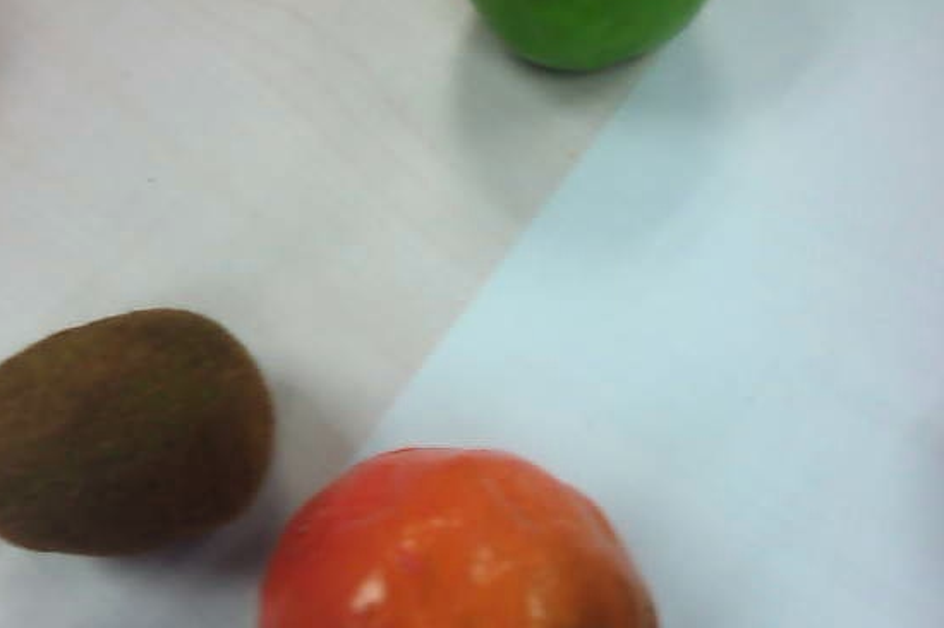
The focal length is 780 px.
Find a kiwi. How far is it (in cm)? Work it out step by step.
Position in the image: (117, 438)
Endpoints: (84, 324), (149, 548)
Apparent size = sqrt((149 - 84)^2 + (548 - 324)^2) = 233 px
Physical size: about 5.3 cm
Depth = focal length * physical size / apparent size = 780 * 5.3 / 233 = 17.7 cm
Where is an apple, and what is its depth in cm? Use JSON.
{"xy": [556, 26], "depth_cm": 20.8}
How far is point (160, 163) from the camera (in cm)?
24.2
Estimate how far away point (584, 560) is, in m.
0.13
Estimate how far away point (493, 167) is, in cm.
23.1
